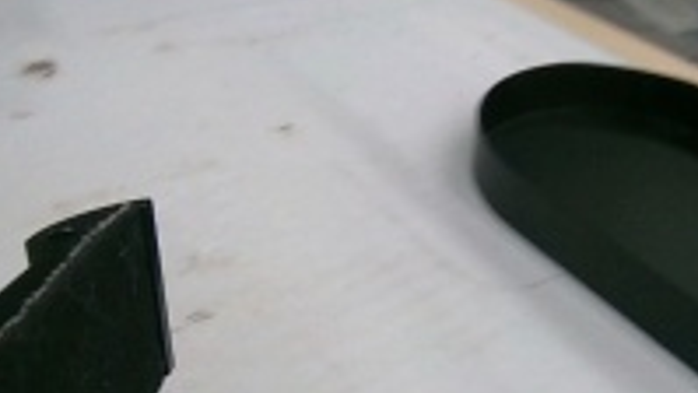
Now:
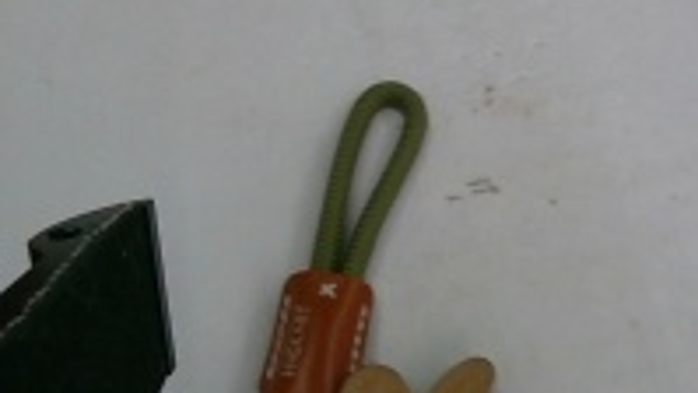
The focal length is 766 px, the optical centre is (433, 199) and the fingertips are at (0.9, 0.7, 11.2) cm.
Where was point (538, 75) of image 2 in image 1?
[229, 241]
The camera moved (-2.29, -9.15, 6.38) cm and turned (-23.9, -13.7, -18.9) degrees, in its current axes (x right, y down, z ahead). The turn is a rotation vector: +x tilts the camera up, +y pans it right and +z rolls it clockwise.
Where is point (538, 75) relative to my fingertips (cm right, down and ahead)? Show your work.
Match in image 1: (229, 241)
Lens distortion: small
Without the rotation = (229, 241) rotated by (23.9, 13.7, 18.9) degrees = (460, -126)
Disparity in y = -126 - 75 = -201 px
Pixels from centre = -126 - 199 = -325 px
Depth = (focal length · move down - pixels from centre · move ahead) / disparity = (766 · (-9.15) - (-325) · 6.38) / (-201) = (-7008.9 - (-2073.5)) / (-201) = -4935.4 / (-201) = 24.6 cm
Right of the camera = (x - centre x) · depth / focal length = (538 - 433) · 24.6 / 766 = 3.4 cm
Down from the camera = (y - centre y) · depth / focal length = (75 - 199) · 24.6 / 766 = -4.0 cm
From the fingertips = (right, down, depth) - fingertips = (3.4, -4.0, 24.6) - (0.9, 0.7, 11.2) = (2.5, -4.7, 13.4) cm
Between the fingers? no
